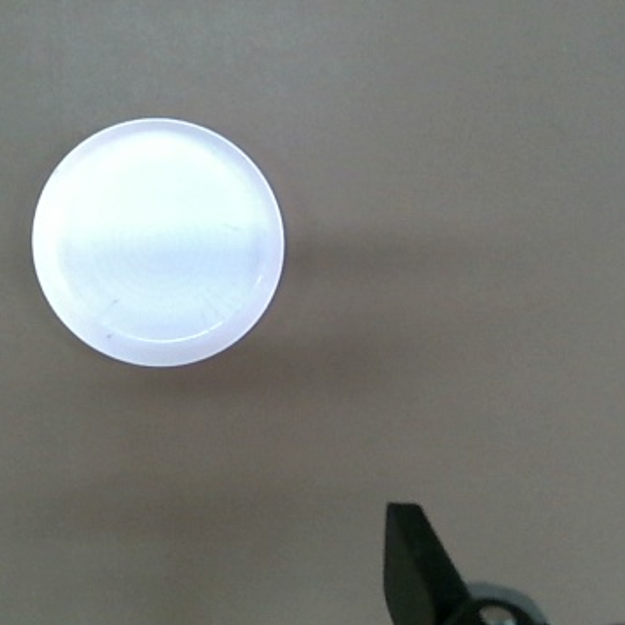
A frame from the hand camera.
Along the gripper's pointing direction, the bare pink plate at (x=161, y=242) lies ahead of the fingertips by 14.1 inches.
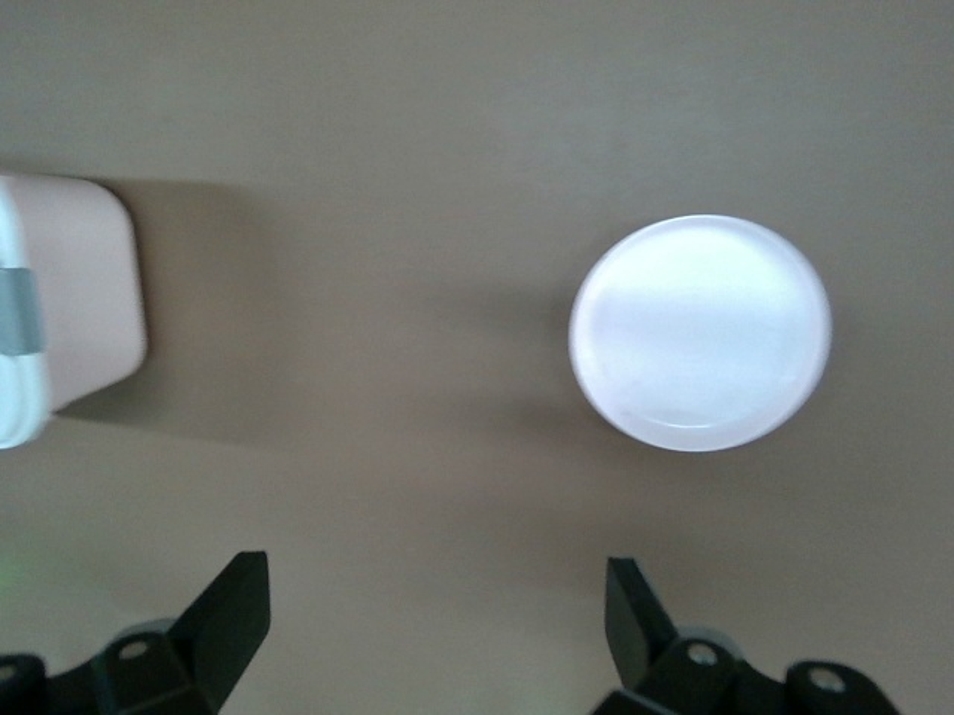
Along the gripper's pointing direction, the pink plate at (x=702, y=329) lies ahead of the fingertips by 11.4 inches.
